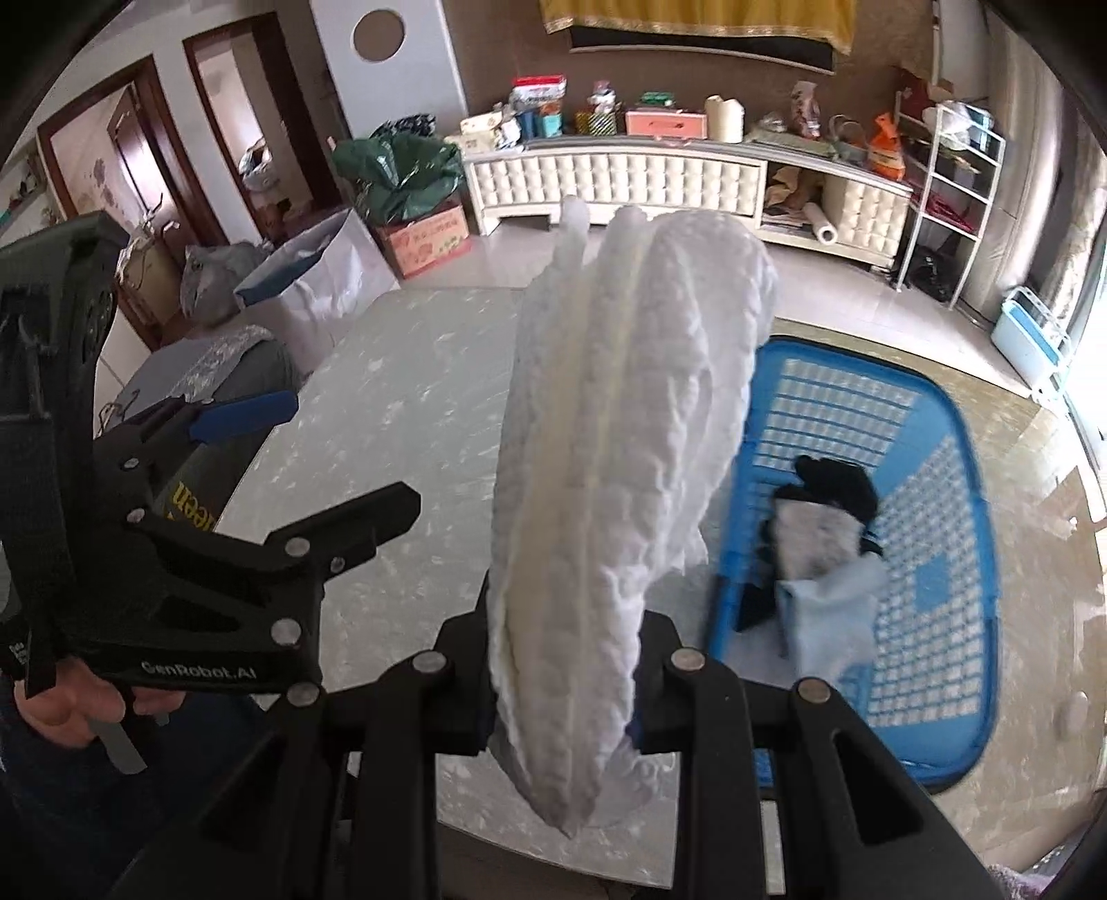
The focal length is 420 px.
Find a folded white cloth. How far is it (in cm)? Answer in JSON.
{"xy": [616, 485], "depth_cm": 7.1}
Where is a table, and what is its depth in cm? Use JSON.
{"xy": [388, 388], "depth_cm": 46.9}
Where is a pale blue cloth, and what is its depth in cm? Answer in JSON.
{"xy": [831, 610], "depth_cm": 18.2}
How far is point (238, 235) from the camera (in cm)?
189.3
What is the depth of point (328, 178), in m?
2.392
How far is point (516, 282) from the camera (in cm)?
131.7
